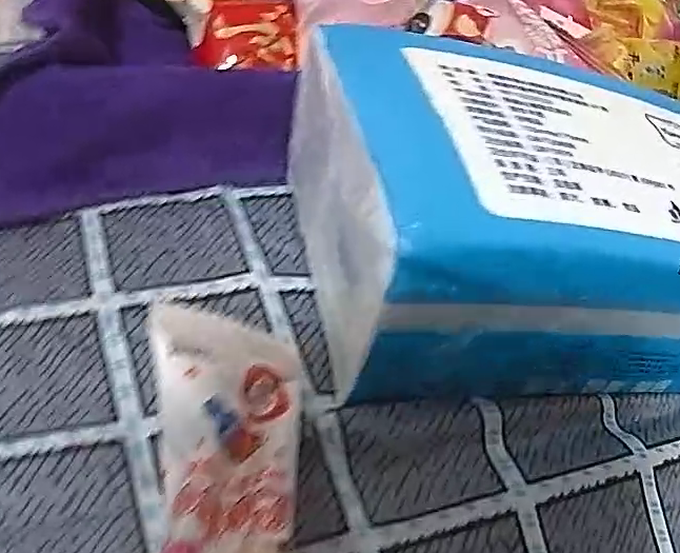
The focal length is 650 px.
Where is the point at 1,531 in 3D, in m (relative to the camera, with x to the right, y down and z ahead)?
(-0.069, 0.049, 0.111)

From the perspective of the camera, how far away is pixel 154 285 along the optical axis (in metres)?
0.166

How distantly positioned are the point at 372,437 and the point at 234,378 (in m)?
0.040

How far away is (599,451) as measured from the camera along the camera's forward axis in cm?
16.0

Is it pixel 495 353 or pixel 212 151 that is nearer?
pixel 495 353

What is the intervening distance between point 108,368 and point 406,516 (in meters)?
0.077

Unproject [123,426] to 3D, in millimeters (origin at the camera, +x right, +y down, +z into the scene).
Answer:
(-48, 32, 135)

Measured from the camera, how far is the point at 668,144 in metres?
0.171

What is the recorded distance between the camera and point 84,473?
0.411 feet

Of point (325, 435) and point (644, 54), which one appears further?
point (644, 54)

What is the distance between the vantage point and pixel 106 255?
17.1cm

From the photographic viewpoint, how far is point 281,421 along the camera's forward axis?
0.123m

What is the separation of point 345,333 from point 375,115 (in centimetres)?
5.0

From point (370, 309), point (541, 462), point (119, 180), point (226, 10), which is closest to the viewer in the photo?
point (370, 309)

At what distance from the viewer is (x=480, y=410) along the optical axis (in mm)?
158

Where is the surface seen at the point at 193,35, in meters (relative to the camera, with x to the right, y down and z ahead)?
(-0.051, -0.094, 0.232)

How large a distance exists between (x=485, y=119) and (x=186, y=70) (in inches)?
3.33

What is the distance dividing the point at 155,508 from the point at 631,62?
0.251 m

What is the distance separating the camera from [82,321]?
0.503ft

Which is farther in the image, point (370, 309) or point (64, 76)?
point (64, 76)

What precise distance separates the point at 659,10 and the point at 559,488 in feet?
0.894

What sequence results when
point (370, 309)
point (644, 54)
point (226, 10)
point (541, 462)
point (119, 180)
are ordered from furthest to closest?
point (644, 54)
point (226, 10)
point (119, 180)
point (541, 462)
point (370, 309)

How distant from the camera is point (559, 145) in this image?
0.149 metres
